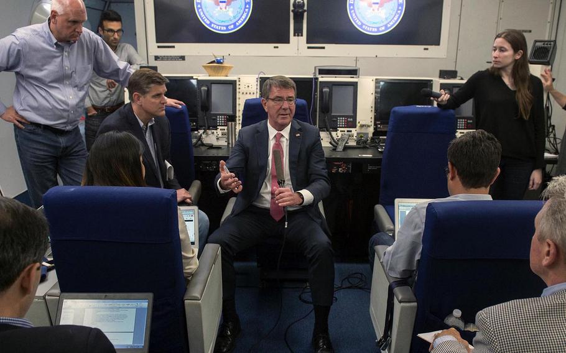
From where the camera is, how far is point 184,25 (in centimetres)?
394

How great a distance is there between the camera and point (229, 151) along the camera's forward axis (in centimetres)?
296

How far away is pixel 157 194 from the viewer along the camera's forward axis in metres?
1.25

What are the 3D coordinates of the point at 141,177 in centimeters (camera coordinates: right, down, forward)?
(-51, 0, 154)

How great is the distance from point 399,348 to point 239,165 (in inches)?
51.5

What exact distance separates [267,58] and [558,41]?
2.67 m

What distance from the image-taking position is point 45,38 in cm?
233

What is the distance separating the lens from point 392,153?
8.25 feet

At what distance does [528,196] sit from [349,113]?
144 centimetres

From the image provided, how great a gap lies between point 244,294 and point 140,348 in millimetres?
1335

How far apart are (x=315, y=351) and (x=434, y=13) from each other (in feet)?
10.7

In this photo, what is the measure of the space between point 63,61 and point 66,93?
179 mm

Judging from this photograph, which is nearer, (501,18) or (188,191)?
(188,191)

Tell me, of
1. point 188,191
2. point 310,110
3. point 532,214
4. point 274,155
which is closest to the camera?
point 532,214

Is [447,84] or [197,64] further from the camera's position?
[197,64]

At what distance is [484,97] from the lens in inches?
97.2

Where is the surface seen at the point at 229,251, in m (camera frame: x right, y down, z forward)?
(-0.28, 0.39, 2.21)

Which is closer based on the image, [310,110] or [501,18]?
[310,110]

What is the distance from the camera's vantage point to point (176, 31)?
3.95m

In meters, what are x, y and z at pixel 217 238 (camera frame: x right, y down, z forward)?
(-0.35, 0.33, 2.22)

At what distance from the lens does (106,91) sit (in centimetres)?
331

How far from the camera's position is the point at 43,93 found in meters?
2.36

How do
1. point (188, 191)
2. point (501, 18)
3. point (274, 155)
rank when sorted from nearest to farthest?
point (274, 155)
point (188, 191)
point (501, 18)
